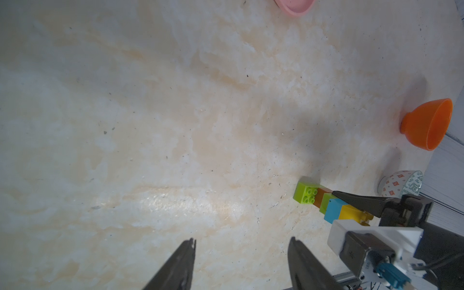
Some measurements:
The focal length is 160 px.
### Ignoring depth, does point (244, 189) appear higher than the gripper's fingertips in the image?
yes

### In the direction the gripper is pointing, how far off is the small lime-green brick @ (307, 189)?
~161 millimeters

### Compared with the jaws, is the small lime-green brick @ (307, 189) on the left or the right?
right

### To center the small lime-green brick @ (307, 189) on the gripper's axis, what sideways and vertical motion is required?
right 121 millimeters, then down 93 millimeters

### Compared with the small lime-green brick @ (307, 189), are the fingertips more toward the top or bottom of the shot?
bottom

